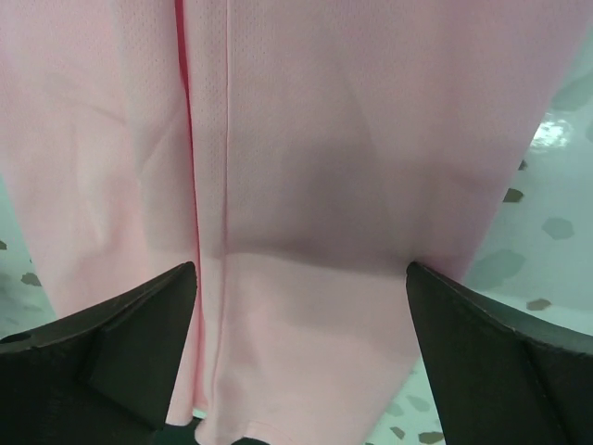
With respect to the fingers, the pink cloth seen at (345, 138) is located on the right.
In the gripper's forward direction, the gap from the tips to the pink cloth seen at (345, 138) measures two centimetres.
